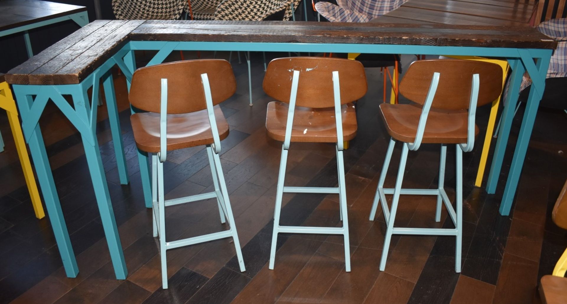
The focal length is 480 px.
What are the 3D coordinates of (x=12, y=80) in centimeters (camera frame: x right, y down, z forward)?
(-93, -25, 166)

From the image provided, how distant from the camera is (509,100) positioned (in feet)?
7.85

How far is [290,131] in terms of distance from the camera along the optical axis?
1.87 m

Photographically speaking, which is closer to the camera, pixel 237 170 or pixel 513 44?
pixel 513 44

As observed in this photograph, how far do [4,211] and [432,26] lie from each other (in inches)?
93.3

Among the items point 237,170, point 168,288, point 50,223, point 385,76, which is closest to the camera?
point 168,288

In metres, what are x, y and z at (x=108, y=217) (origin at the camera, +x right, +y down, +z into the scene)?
(-0.69, 0.26, 1.91)

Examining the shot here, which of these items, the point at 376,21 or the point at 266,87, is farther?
the point at 376,21

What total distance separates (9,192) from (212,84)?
1.60 meters

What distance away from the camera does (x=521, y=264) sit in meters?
2.19

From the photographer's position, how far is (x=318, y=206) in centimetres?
260

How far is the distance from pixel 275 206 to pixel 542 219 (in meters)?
1.43

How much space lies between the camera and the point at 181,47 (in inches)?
84.5

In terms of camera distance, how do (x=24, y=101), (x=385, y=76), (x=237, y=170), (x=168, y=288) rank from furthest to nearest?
(x=385, y=76) → (x=237, y=170) → (x=168, y=288) → (x=24, y=101)

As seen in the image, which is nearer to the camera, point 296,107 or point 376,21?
point 296,107

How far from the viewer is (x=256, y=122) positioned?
359 cm

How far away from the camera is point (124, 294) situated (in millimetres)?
2012

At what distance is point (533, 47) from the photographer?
209 cm

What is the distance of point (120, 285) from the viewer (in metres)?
2.06

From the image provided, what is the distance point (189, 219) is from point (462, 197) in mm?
1502

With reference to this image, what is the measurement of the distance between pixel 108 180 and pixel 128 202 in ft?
0.98

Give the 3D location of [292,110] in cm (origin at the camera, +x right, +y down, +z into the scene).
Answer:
(4, -16, 181)

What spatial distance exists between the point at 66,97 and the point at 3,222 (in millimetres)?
1557
